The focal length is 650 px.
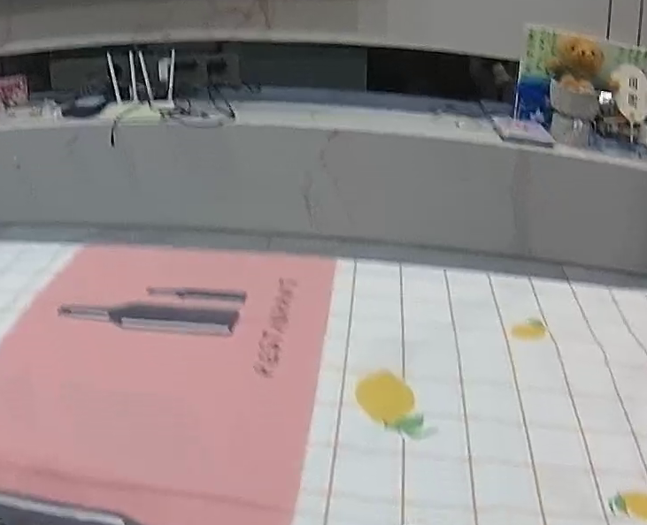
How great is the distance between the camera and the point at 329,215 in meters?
1.75

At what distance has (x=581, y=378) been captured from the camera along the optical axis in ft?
1.82

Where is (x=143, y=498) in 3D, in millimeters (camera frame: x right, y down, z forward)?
(-115, 153, 401)

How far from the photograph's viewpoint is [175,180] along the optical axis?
174.3 cm

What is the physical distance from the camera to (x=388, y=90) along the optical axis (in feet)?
6.28

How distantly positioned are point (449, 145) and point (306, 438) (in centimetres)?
130.1

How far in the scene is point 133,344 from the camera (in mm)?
563

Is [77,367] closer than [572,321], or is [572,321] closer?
[77,367]

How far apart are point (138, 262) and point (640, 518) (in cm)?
55.0

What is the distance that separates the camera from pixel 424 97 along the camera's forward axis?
1.92 meters

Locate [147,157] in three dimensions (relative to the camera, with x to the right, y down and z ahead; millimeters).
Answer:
(-459, -289, 1721)

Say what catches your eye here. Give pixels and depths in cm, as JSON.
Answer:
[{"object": "pink runner", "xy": [181, 401], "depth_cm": 49.6}]

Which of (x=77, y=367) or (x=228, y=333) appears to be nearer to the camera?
(x=77, y=367)

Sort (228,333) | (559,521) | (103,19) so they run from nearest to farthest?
(559,521)
(228,333)
(103,19)

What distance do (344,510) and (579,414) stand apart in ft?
0.75

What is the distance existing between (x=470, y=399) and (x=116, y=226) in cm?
147.9

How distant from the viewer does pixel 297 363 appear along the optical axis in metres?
0.55

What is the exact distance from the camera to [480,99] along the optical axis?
1.90 metres
